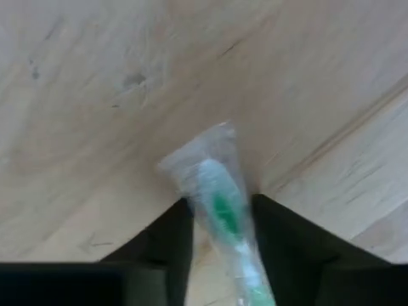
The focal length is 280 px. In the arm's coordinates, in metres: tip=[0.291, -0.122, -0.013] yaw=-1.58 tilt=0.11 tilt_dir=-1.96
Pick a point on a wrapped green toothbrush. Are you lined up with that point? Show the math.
Wrapped green toothbrush: pixel (219, 200)
Where the gripper would land: (221, 203)
Offset right in the image ≈ -0.003 m
Offset up in the image ≈ 0.008 m
Image right, in the arm's axes = (cos(yaw), sin(yaw)) = (cos(-1.58), sin(-1.58)) = (-0.009, -1.000)
Image up, in the arm's axes = (-sin(yaw), cos(yaw)) = (1.000, -0.009)
Move = offset right × image right + offset up × image up = -0.003 × (-0.009, -1.000) + 0.008 × (1.000, -0.009) = (0.008, 0.003) m
New position = tip + move = (0.291, -0.122) + (0.008, 0.003) = (0.299, -0.119) m
Distance to move = √(0.008² + 0.003²) = 0.009 m
Lined up (within 0.02 m)? 0.009 < 0.02, so yes
